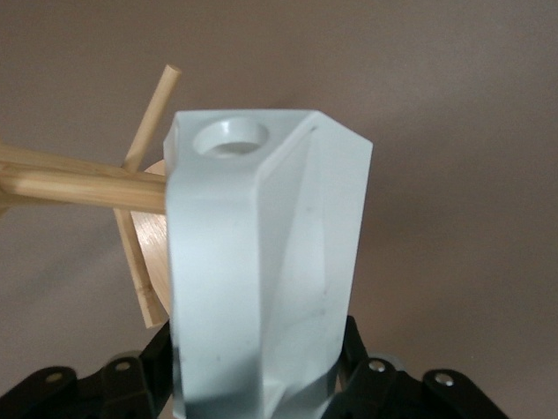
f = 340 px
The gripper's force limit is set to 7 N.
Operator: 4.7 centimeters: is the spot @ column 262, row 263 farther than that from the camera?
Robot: yes
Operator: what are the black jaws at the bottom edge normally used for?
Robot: They're normally used to grip and hold objects.
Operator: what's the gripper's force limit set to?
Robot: 7 N
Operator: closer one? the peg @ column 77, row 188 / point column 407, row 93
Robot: peg @ column 77, row 188
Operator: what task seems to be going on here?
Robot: handling a white faceted object
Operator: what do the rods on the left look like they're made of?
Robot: They look like they're made of light-coloured wood.
